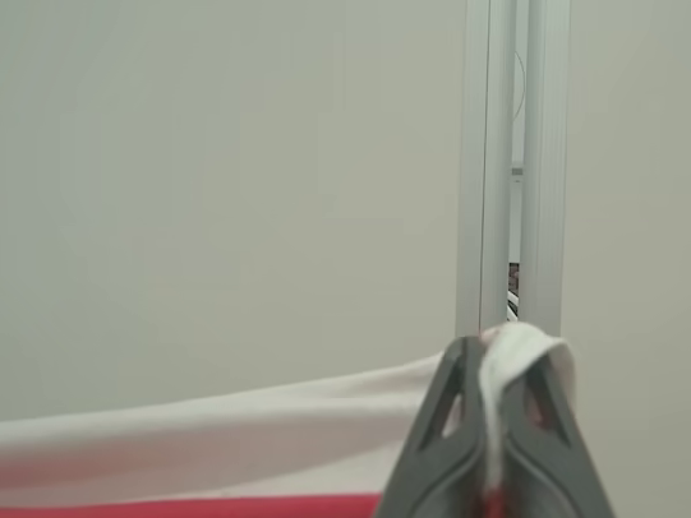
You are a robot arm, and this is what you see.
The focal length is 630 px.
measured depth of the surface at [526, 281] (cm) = 42.1
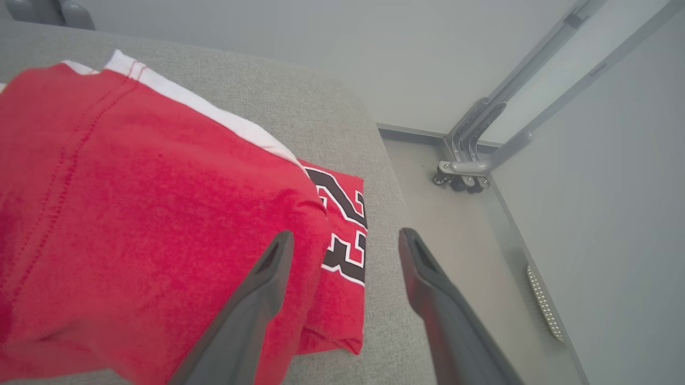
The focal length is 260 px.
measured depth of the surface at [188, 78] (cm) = 26.7
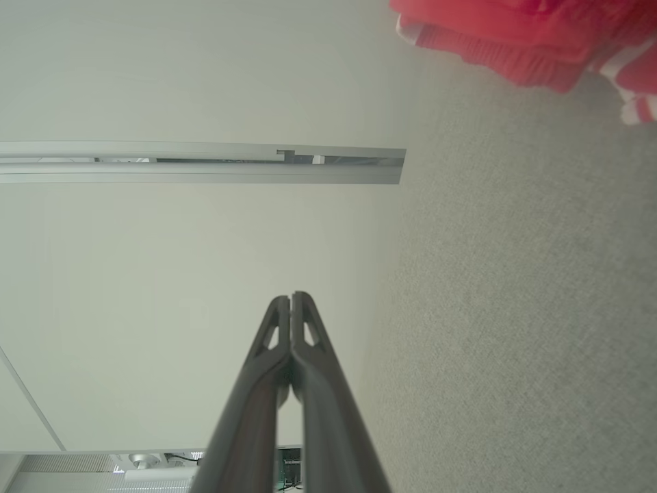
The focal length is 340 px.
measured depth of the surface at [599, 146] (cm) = 17.2
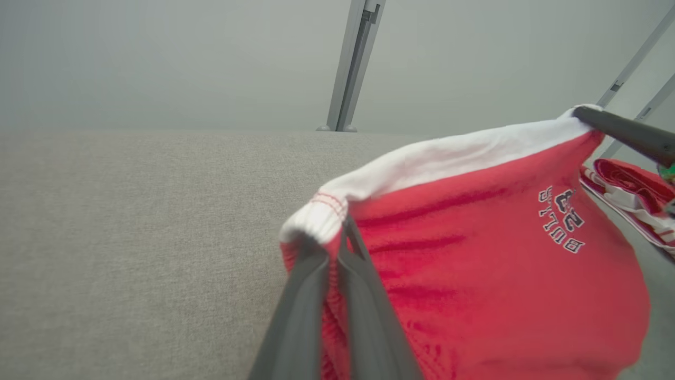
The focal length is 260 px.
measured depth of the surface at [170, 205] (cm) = 18.4
